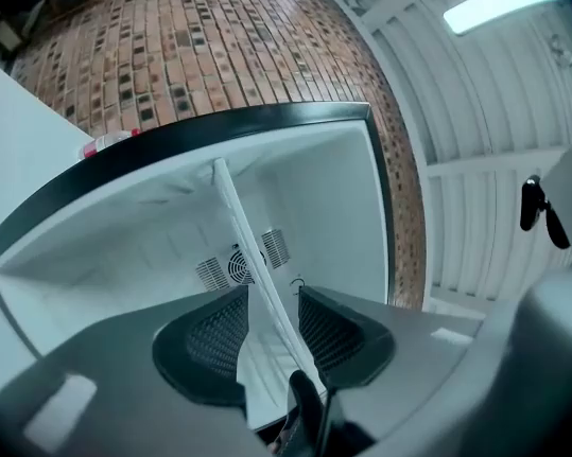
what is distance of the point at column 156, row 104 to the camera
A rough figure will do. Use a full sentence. The camera's distance to the point at column 156, row 104 comes out to 32cm.
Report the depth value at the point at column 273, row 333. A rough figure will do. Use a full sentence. The camera sees the point at column 273, row 333 at a depth of 34cm.
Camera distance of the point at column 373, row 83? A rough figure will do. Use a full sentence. The depth of the point at column 373, row 83 is 74cm.
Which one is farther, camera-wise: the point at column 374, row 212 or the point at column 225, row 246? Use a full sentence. Comparing how far the point at column 374, row 212 and the point at column 225, row 246 are from the camera, the farther is the point at column 225, row 246.
